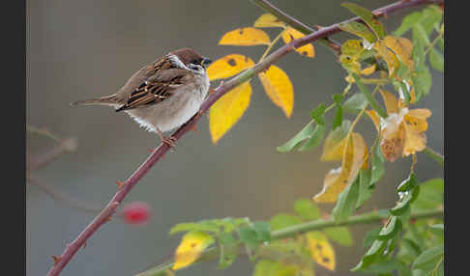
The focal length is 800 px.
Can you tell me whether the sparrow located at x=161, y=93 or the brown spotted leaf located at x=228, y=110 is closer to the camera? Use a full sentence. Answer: Of the sparrow located at x=161, y=93 and the brown spotted leaf located at x=228, y=110, nearest the camera position is the brown spotted leaf.
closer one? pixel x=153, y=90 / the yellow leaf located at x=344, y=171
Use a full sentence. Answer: Between pixel x=153, y=90 and the yellow leaf located at x=344, y=171, the lens is nearest to the yellow leaf located at x=344, y=171.
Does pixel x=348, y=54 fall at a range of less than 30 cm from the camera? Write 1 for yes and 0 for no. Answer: 0
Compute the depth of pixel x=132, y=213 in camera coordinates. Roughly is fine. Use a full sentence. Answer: The distance from the camera to pixel x=132, y=213 is 58 cm.
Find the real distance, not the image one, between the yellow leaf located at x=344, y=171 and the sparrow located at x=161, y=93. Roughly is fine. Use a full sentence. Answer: The vector from the yellow leaf located at x=344, y=171 to the sparrow located at x=161, y=93 has a length of 25 cm.
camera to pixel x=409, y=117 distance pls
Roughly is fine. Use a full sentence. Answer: The distance between the camera and pixel x=409, y=117 comes out to 56 cm.
